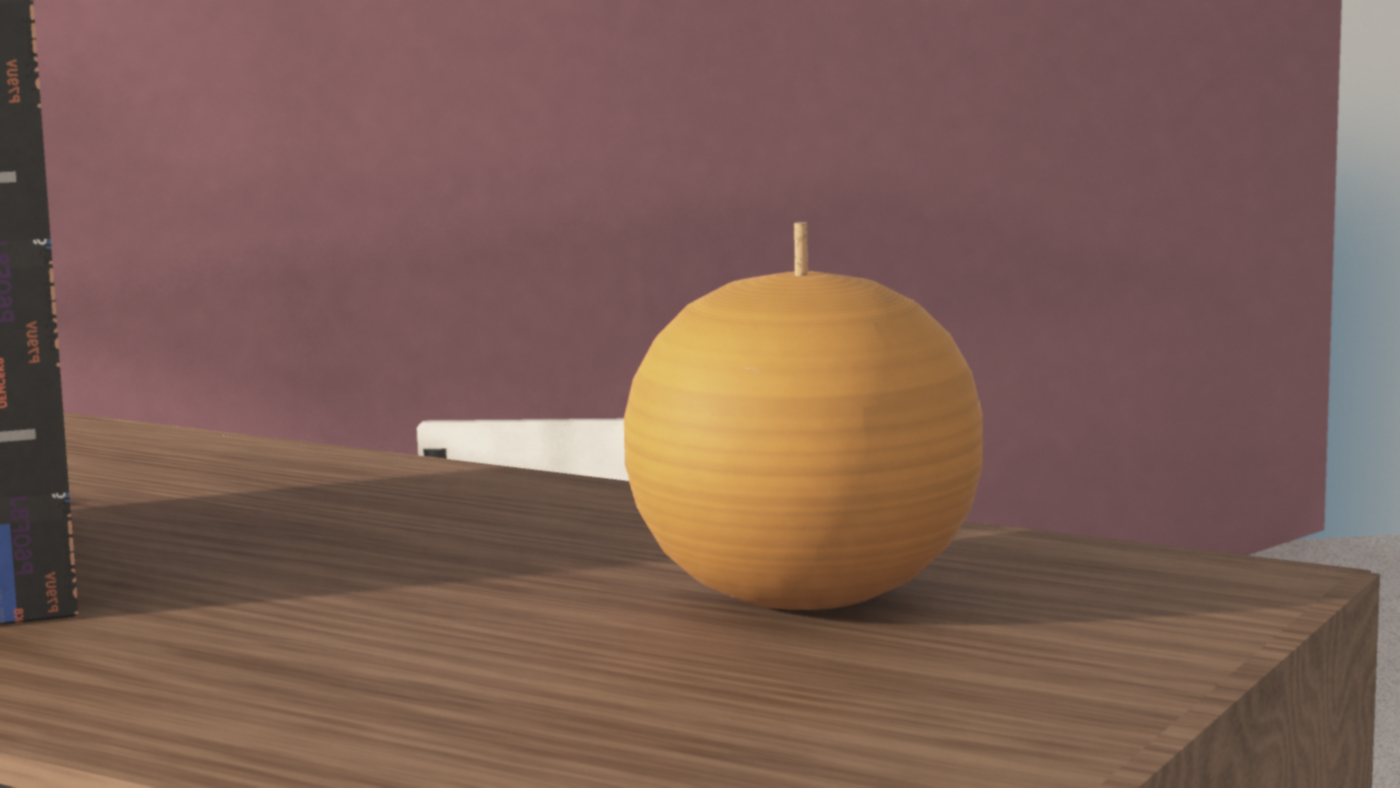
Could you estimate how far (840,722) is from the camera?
0.391 m

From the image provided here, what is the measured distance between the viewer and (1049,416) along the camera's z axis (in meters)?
4.754

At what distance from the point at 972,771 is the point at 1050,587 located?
0.108 m

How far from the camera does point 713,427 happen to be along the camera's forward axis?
0.428 meters

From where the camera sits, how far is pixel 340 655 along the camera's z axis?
1.421 ft

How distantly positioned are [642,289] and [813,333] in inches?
139.00

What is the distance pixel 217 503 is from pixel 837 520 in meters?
0.190

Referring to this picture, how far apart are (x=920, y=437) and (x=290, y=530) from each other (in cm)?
16.7

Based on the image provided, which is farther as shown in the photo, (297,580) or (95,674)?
(297,580)

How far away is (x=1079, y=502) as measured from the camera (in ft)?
15.944

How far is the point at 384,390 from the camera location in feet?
11.867

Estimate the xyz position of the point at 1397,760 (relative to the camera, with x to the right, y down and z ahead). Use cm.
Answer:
(119.9, 63.0, 398.5)

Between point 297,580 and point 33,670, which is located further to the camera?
point 297,580

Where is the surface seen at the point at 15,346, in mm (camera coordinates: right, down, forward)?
(-132, -9, 448)

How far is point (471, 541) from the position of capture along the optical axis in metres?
0.514

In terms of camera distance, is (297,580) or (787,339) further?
(297,580)

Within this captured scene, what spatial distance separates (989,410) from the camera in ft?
15.163

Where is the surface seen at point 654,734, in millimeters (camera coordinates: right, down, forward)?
(-8, 57, 387)

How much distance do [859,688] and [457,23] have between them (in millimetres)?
3300

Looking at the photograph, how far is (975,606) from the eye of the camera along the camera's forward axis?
457 mm

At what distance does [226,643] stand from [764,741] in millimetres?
118
